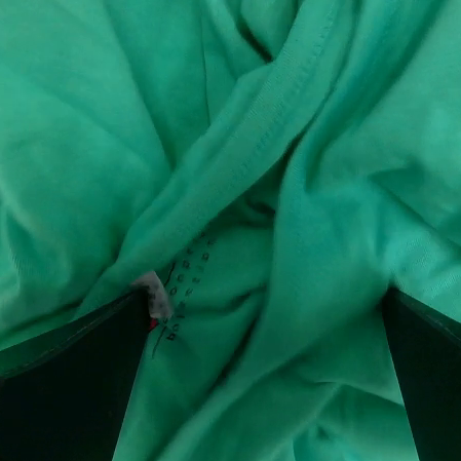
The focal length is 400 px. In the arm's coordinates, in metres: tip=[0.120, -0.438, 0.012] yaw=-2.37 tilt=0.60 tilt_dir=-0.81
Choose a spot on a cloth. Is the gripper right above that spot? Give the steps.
Cloth: at (295, 158)
Going straight down, the gripper lands at: (264, 299)
Error right in the picture ≈ 0.008 m
Error up in the picture ≈ 0.052 m
Picture right, in the arm's axes = (cos(yaw), sin(yaw)) = (cos(-2.37), sin(-2.37)) = (-0.717, -0.697)
Picture up, in the arm's axes = (-sin(yaw), cos(yaw)) = (0.697, -0.717)
Move = error right × picture right + error up × picture up = 0.008 × (-0.717, -0.697) + 0.052 × (0.697, -0.717) = (0.031, -0.043) m
New position = tip + move = (0.120, -0.438) + (0.031, -0.043) = (0.151, -0.481) m
Distance to move = √(0.031² + (-0.043)²) = 0.053 m
Lined up (within 0.02 m)? 0.053 ≥ 0.02, so no
